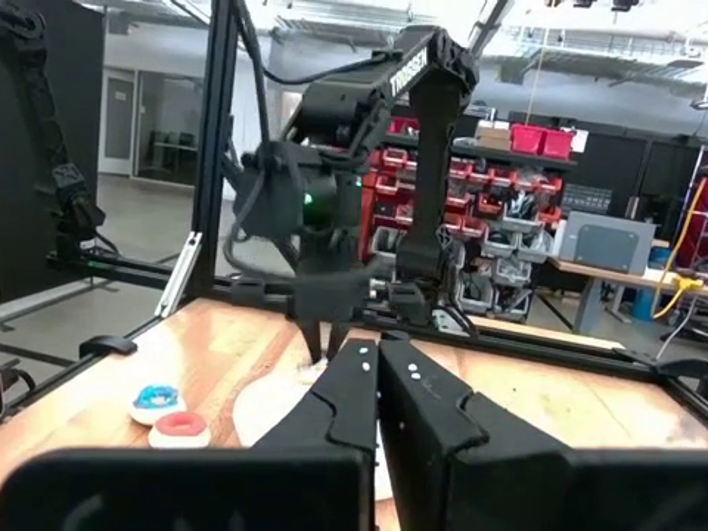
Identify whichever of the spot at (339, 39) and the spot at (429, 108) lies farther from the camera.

spot at (339, 39)

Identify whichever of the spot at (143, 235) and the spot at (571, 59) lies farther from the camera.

spot at (571, 59)

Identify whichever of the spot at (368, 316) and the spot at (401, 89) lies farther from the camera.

spot at (368, 316)

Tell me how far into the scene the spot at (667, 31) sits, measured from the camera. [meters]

3.92

